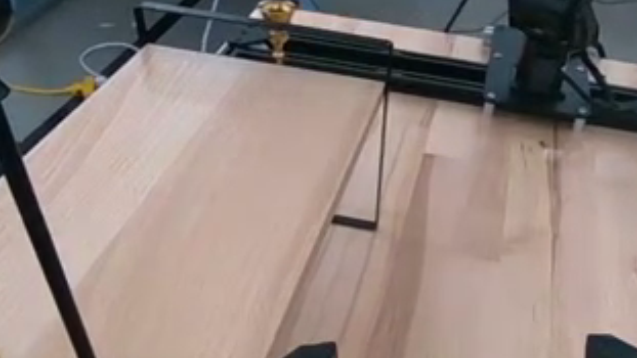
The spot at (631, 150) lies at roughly 723 millimetres from the camera.
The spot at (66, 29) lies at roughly 2824 millimetres from the camera.
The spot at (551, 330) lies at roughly 509 millimetres from the camera.
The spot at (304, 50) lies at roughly 870 millimetres from the camera.
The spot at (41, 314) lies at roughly 334 millimetres from the camera.
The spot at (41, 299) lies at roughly 342 millimetres from the camera.
